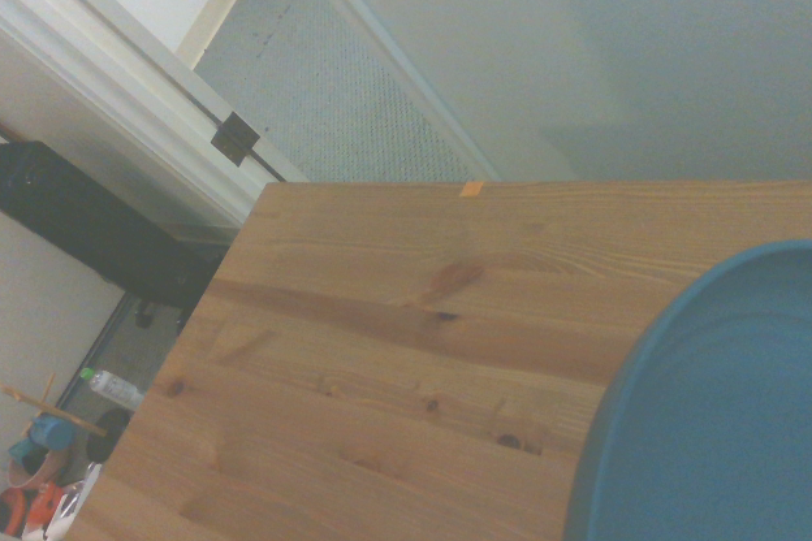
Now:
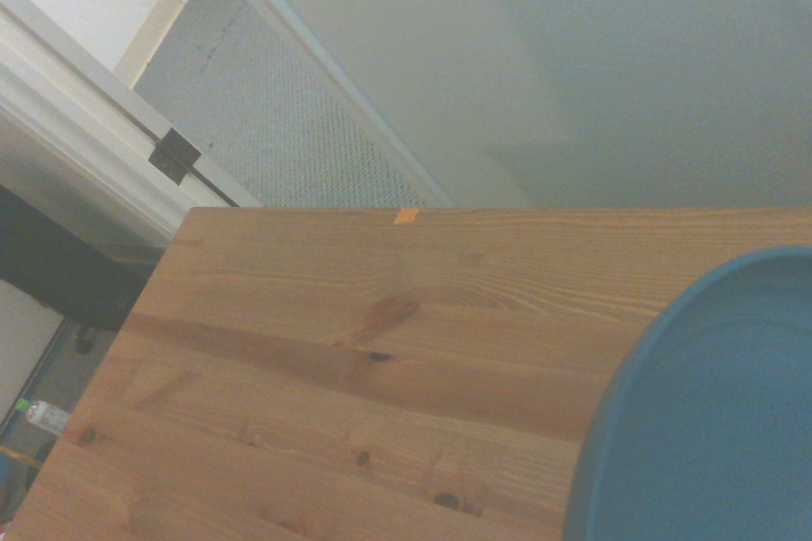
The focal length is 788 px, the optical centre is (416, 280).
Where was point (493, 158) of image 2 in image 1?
[547, 140]
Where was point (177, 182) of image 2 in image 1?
[237, 164]
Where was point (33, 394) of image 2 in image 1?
[95, 365]
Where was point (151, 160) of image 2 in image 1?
[213, 143]
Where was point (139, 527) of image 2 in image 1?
[227, 466]
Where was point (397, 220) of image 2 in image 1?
[463, 193]
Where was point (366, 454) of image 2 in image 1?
[435, 402]
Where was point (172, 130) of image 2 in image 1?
[233, 114]
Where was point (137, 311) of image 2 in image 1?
[219, 277]
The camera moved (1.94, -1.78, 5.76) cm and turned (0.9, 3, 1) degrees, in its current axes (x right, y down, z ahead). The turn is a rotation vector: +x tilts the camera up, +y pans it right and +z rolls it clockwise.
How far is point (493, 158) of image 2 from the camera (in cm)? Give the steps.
Same point in image 1: (547, 140)
Lens distortion: small
With the camera's turn undone = (547, 140) rotated by (-0.9, -3, -1) degrees = (502, 152)
Disparity in x = 502 - 493 = 9 px, too small to triangulate
Estimated depth ≈ 113.0 cm
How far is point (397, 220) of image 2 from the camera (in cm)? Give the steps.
Same point in image 1: (463, 193)
Lens distortion: small
With the camera's turn undone = (463, 193) rotated by (-0.9, -3, -1) degrees = (420, 205)
Disparity in x = 420 - 397 = 23 px
Pixels from centre = 420 - 416 = 4 px
Depth = (focal length · move right - pixels from centre · move ahead) / disparity = (788 · 1.94 - 4 · 5.76) / 23 = (1528.72 - 23.04) / 23 = 1505.68 / 23 = 65.5 cm
